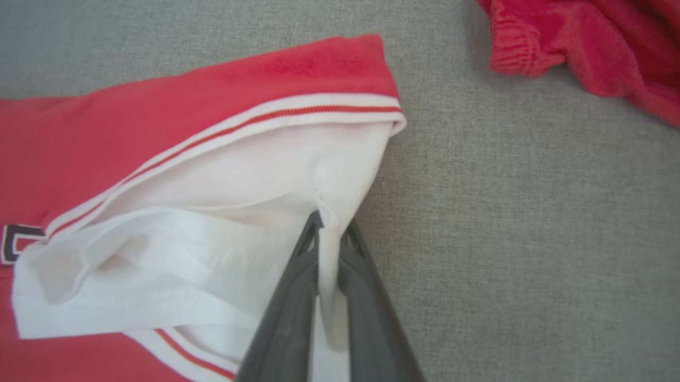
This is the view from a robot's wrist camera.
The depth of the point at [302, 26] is thirteen centimetres.
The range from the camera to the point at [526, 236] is eleven centimetres.
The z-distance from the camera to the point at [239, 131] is ten centimetres.
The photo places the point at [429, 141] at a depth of twelve centimetres.
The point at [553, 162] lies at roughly eleven centimetres from the camera.
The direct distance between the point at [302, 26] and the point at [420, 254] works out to thirteen centimetres.
